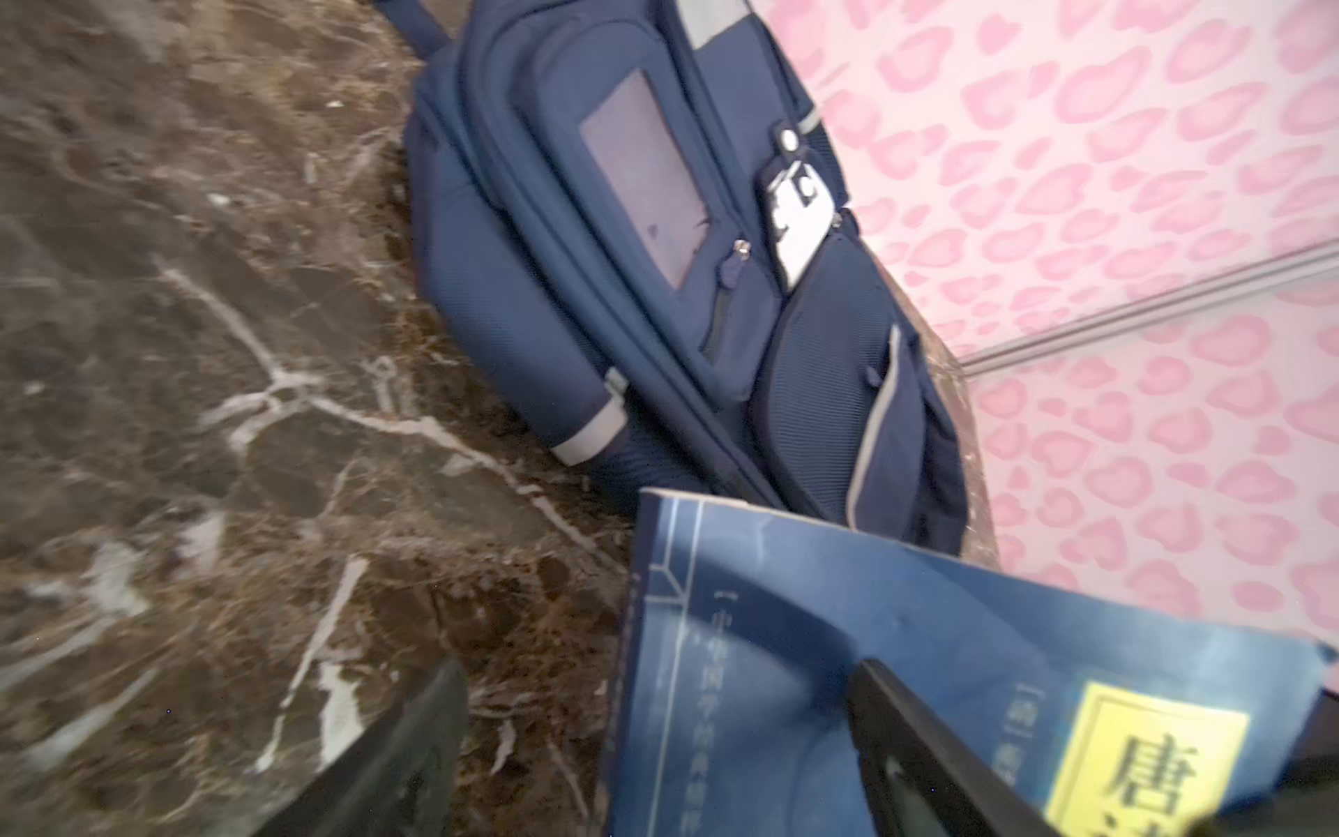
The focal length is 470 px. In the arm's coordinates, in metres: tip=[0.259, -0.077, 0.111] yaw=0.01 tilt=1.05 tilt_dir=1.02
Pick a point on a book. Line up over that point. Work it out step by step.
Book: at (1137, 716)
Spot straight below the gripper: (648, 688)
Error right in the image ≈ 0.075 m
Error up in the image ≈ -0.006 m
Image right, in the arm's axes = (cos(yaw), sin(yaw)) = (cos(0.01), sin(0.01)) = (1.000, 0.010)
Image up, in the arm's axes = (-sin(yaw), cos(yaw)) = (-0.010, 1.000)
Move = error right × image right + error up × image up = 0.075 × (1.000, 0.010) + (-0.006) × (-0.010, 1.000) = (0.075, -0.005) m
Goal = tip + move = (0.259, -0.077) + (0.075, -0.005) = (0.334, -0.082) m
Distance to move = √(0.075² + (-0.005)²) = 0.075 m
Lined up to begin with (within 0.02 m)? 0.075 ≥ 0.02, so no
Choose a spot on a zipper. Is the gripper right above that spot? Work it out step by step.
Zipper: at (732, 268)
Spot straight below the gripper: (648, 688)
Error right in the image ≈ 0.114 m
Error up in the image ≈ 0.183 m
Image right, in the arm's axes = (cos(yaw), sin(yaw)) = (cos(0.01), sin(0.01)) = (1.000, 0.010)
Image up, in the arm's axes = (-sin(yaw), cos(yaw)) = (-0.010, 1.000)
Move = error right × image right + error up × image up = 0.114 × (1.000, 0.010) + 0.183 × (-0.010, 1.000) = (0.112, 0.184) m
Goal = tip + move = (0.259, -0.077) + (0.112, 0.184) = (0.371, 0.107) m
Distance to move = √(0.112² + 0.184²) = 0.215 m
Lined up (within 0.02 m)? 0.215 ≥ 0.02, so no
